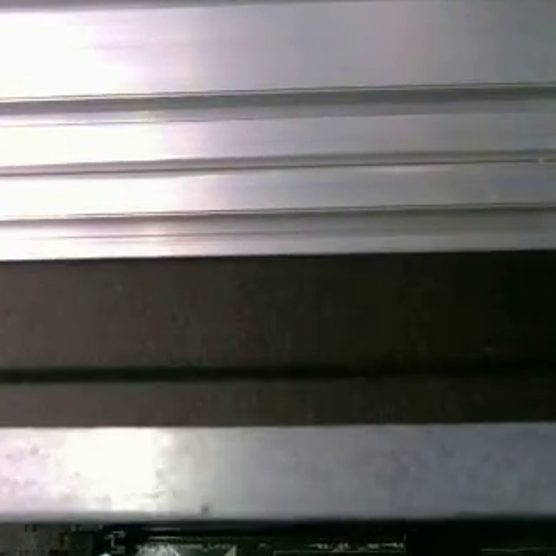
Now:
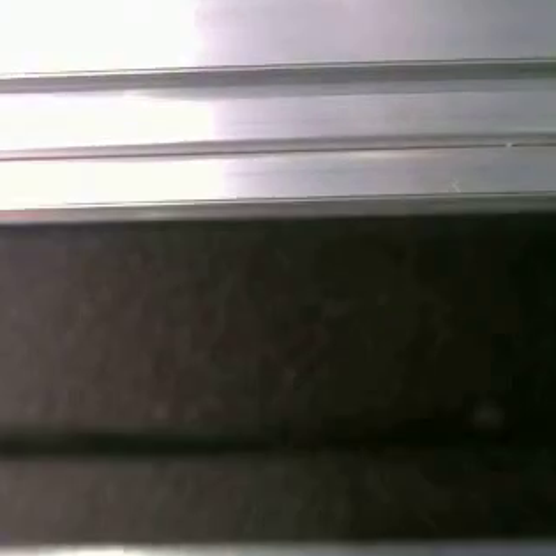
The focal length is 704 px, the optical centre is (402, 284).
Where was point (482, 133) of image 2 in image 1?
[511, 148]
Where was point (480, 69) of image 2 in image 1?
[510, 91]
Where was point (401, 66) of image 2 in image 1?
[440, 88]
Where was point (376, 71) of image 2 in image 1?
[418, 92]
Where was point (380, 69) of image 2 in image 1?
[421, 91]
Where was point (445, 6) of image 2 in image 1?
[480, 34]
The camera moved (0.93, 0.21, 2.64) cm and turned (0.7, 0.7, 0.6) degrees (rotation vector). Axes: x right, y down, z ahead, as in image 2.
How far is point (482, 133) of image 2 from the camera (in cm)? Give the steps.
In image 1: (511, 148)
Lens distortion: small
Without the rotation = (511, 148) rotated by (-0.7, -0.7, -0.6) degrees = (501, 156)
Disparity in y = 156 - 133 = 23 px
Pixels from centre = 156 - 284 = -128 px
Depth = (focal length * move down - pixels from centre * move ahead) / disparity = (704 * 0.21 - (-128) * 2.64) / 23 = (147.84 - (-337.92)) / 23 = 485.76 / 23 = 21.1 cm
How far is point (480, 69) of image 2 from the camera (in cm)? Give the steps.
In image 1: (510, 91)
Lens distortion: small
Without the rotation = (510, 91) rotated by (-0.7, -0.7, -0.6) degrees = (499, 99)
Disparity in y = 99 - 69 = 30 px
Pixels from centre = 99 - 284 = -185 px
Depth = (focal length * move down - pixels from centre * move ahead) / disparity = (704 * 0.21 - (-185) * 2.64) / 30 = (147.84 - (-488.4)) / 30 = 636.24 / 30 = 21.2 cm
